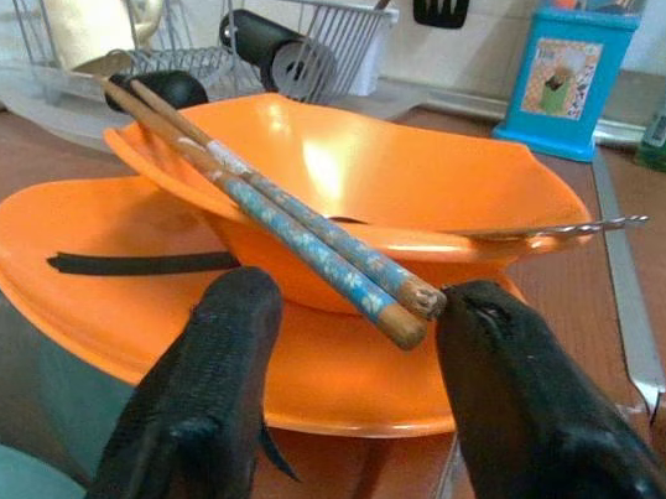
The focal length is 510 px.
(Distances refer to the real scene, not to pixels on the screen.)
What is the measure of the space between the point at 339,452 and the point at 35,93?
406mm

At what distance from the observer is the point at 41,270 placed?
184 mm

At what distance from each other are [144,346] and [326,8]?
504mm

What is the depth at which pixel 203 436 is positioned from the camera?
57mm

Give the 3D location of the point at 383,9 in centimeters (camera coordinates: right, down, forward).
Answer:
(5.5, -26.3, 55.0)

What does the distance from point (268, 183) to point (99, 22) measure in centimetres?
36.4

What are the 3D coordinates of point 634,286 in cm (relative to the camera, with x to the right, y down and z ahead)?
(17.6, 2.2, 29.8)

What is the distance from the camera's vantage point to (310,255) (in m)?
0.13

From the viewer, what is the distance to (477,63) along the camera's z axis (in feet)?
2.34

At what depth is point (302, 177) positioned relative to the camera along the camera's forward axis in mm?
279

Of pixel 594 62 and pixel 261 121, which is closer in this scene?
pixel 261 121

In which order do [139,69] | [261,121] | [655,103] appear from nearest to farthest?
1. [261,121]
2. [139,69]
3. [655,103]

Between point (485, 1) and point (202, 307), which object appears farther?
point (485, 1)

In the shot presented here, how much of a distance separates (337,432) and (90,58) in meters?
0.42

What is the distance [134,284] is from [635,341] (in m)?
0.23

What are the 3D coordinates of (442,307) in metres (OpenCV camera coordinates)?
(0.022, 0.012, 0.103)

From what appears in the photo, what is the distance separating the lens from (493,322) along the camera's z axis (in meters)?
0.08

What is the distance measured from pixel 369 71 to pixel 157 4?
0.814ft

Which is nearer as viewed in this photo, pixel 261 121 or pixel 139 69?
pixel 261 121

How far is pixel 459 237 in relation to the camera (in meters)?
0.14

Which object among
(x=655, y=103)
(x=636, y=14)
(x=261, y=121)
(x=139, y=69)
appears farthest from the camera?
(x=655, y=103)

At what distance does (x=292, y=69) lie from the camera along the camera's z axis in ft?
1.63

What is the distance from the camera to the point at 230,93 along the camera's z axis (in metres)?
0.49
